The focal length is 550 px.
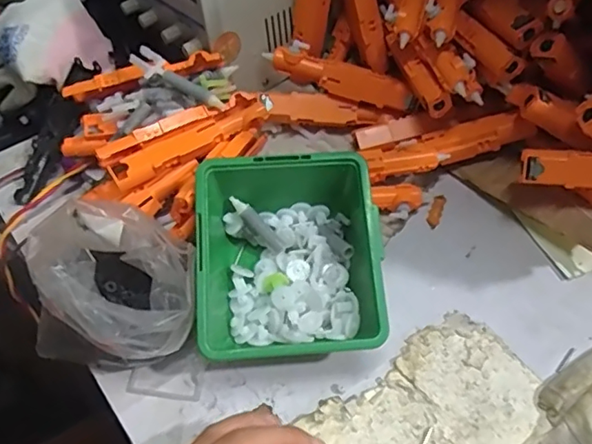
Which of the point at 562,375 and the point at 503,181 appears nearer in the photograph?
the point at 562,375

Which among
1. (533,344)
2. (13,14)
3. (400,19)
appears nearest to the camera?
(533,344)

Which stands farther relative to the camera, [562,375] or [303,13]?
[303,13]

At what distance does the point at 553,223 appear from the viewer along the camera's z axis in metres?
0.38

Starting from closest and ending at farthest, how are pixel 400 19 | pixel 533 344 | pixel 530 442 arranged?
pixel 530 442 → pixel 533 344 → pixel 400 19

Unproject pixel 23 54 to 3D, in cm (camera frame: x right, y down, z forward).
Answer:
(-20.5, -12.5, 41.9)

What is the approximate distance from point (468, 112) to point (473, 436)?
0.769ft

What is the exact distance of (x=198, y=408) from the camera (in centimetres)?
33.2

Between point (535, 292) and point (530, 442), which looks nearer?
point (530, 442)

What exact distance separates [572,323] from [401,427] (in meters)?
0.14

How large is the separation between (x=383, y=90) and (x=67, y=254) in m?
0.26

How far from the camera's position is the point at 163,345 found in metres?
0.31

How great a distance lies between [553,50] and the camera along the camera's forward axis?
0.36 m

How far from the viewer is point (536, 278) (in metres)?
0.38

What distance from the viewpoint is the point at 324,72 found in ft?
1.40

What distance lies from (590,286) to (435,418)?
0.15 metres

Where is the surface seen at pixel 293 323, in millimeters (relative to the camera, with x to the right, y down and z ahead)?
(-1, 63, 343)

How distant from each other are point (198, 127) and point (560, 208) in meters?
0.26

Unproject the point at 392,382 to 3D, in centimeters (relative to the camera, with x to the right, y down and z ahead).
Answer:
(6.0, 9.9, 33.9)

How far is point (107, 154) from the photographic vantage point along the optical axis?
37.0cm

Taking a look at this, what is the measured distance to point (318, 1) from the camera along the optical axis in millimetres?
416

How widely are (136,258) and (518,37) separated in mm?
290

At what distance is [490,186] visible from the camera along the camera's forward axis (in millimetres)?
415
